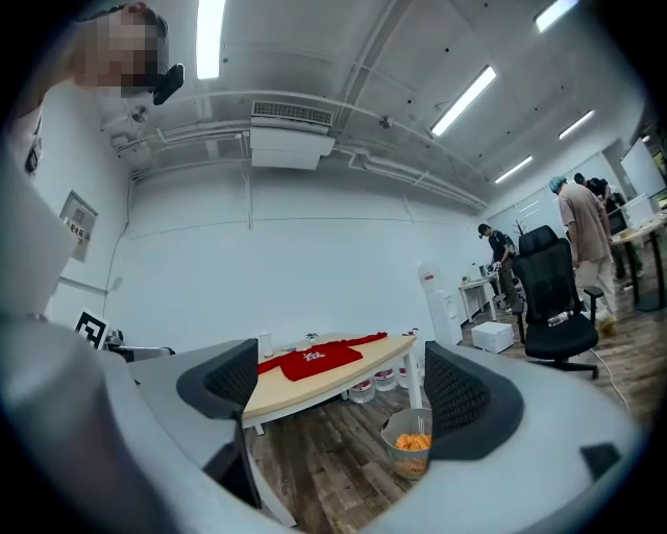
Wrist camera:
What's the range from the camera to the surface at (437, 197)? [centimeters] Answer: Its depth is about 336.3 centimeters.
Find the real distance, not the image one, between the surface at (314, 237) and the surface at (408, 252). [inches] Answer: I get 58.5 inches.
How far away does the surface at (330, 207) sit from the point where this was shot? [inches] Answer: Estimated at 82.6 inches.
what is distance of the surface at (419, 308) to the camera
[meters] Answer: Roughly 2.098 meters from the viewpoint.
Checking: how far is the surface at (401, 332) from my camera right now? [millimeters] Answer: About 1877 millimeters from the camera.
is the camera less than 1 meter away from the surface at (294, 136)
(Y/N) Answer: N
